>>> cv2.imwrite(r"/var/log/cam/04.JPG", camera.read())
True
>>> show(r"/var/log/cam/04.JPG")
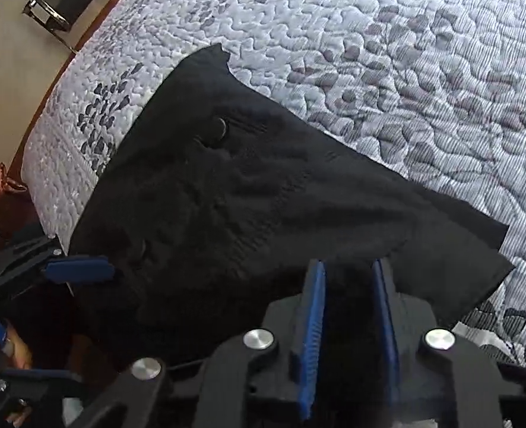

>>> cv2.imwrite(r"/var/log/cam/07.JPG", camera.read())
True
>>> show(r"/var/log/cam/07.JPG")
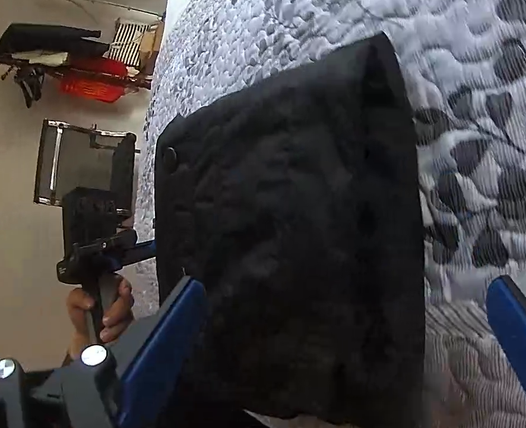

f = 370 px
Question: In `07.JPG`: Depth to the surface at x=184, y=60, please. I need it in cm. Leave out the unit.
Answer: 65.3

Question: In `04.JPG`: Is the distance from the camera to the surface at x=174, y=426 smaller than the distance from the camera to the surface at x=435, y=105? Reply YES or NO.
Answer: YES

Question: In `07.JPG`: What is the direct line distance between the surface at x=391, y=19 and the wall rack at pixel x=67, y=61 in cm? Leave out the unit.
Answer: 233.9

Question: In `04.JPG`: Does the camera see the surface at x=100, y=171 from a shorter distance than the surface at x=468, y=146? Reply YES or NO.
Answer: NO

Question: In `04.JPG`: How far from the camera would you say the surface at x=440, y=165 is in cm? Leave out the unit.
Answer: 21.8

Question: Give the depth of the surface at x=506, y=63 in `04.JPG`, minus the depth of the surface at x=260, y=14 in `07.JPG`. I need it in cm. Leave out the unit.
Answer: -15.6

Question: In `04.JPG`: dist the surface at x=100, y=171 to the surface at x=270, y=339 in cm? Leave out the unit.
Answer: 45.0

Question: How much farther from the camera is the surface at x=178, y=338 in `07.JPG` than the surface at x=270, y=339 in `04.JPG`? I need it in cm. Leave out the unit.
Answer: 2.2

